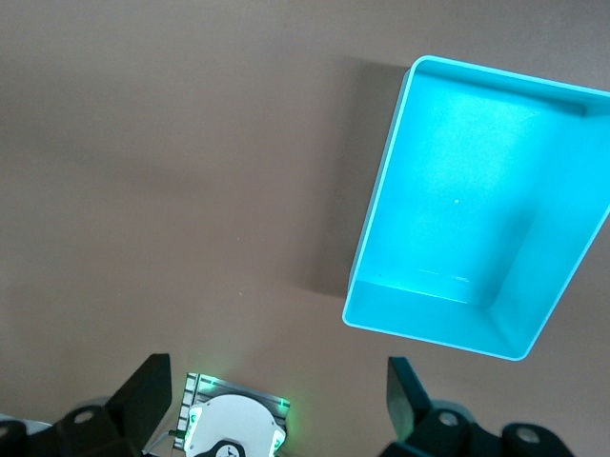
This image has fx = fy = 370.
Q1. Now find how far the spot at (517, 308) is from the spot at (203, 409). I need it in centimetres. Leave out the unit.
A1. 55.2

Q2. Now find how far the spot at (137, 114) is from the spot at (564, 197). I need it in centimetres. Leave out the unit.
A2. 55.4

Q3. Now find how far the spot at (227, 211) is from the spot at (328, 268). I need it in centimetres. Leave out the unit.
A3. 17.3

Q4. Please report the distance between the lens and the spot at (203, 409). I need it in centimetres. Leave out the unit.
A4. 67.2

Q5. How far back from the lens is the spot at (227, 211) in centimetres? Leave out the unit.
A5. 53.9

